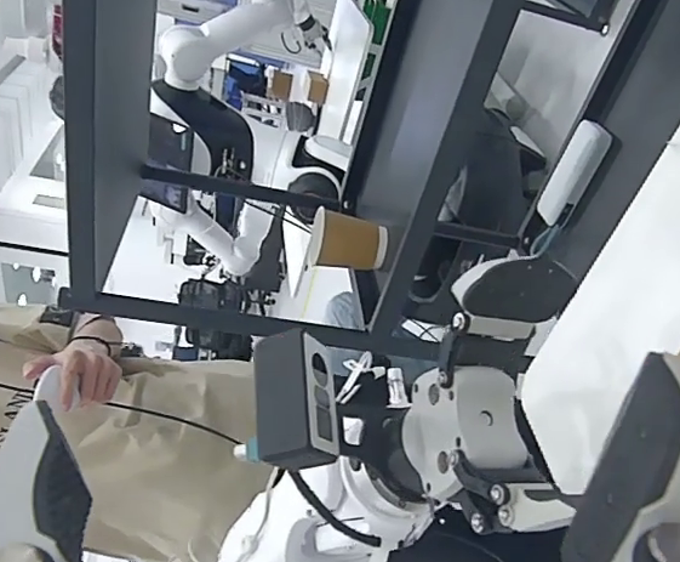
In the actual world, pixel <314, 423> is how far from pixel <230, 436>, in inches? 22.2 inches
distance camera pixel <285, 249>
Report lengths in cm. 193.0 centimetres
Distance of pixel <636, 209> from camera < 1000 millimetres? yes
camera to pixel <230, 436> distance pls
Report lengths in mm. 800 millimetres
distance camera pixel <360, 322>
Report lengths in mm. 712 millimetres
